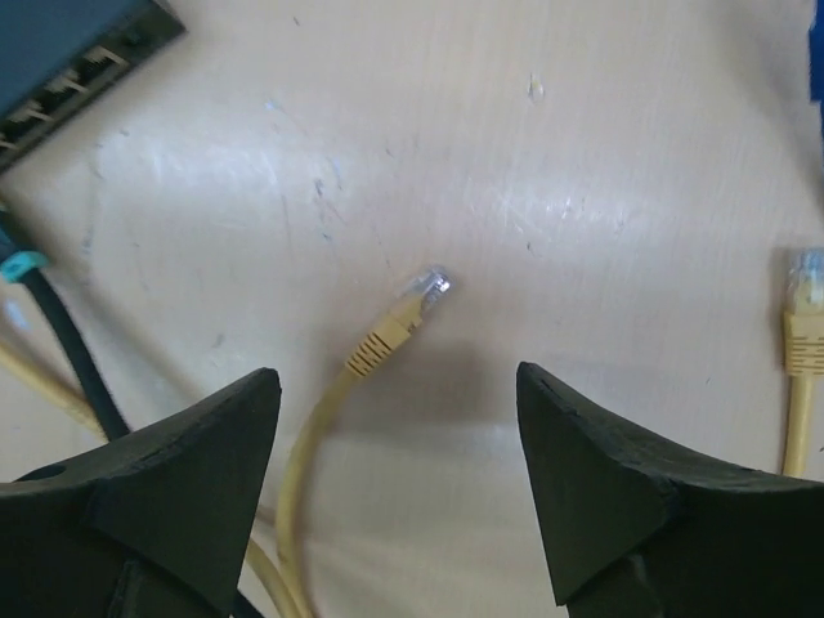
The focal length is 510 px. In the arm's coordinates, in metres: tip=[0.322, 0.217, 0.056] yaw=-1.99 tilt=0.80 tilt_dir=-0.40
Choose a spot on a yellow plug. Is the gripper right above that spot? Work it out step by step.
Yellow plug: at (805, 301)
Where the gripper would land: (401, 360)
Offset right in the image ≈ 0.142 m
Offset up in the image ≈ 0.020 m
Image right, in the arm's axes = (cos(yaw), sin(yaw)) = (cos(-1.99), sin(-1.99)) = (-0.407, -0.913)
Image up, in the arm's axes = (-sin(yaw), cos(yaw)) = (0.913, -0.407)
Move = offset right × image right + offset up × image up = 0.142 × (-0.407, -0.913) + 0.020 × (0.913, -0.407) = (-0.040, -0.138) m
Goal = tip + move = (0.322, 0.217) + (-0.040, -0.138) = (0.282, 0.079) m
Distance to move = √((-0.040)² + (-0.138)²) = 0.144 m
Lined up (within 0.02 m)? 0.144 ≥ 0.02, so no
